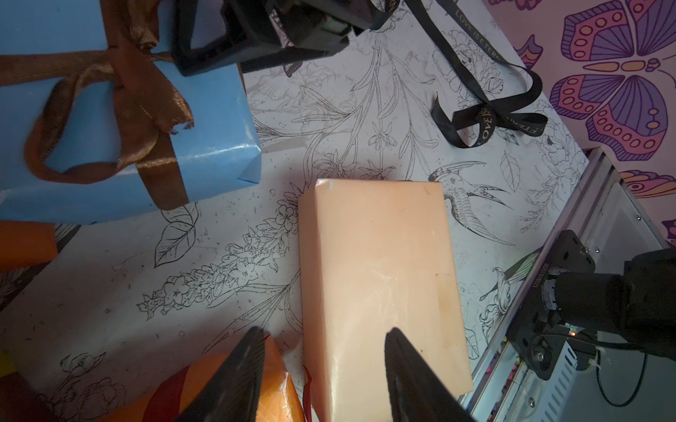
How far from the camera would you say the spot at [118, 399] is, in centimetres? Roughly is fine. 17
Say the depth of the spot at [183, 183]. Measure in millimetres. 153
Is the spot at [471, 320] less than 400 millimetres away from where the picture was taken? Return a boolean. true
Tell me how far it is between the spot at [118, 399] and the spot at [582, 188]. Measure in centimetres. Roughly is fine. 65
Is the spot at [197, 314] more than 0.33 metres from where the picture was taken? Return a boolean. false
